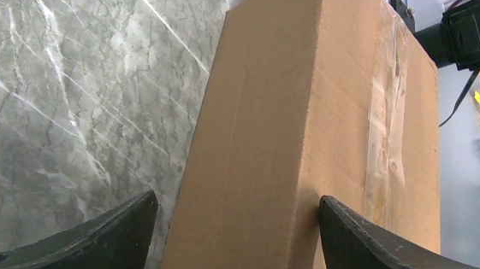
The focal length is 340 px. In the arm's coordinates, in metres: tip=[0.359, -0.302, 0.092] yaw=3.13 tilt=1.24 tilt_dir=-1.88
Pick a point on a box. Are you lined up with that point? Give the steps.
Box: pixel (321, 104)
Spot straight below the gripper: (155, 213)
Error right in the picture: about 0.033 m
Error up in the picture: about 0.048 m
Picture right, in the arm's axes = (cos(yaw), sin(yaw)) = (cos(3.13), sin(3.13)) = (-1.000, 0.012)
Picture up, in the arm's axes = (-sin(yaw), cos(yaw)) = (-0.012, -1.000)
Move = error right * picture right + error up * picture up = 0.033 * (-1.000, 0.012) + 0.048 * (-0.012, -1.000) = (-0.034, -0.048) m
Target = tip + move = (0.359, -0.302) + (-0.034, -0.048) = (0.325, -0.350) m
Length of the move = sqrt((-0.034)^2 + (-0.048)^2) = 0.059 m
Lined up (within 0.02 m)? 0.059 >= 0.02, so no
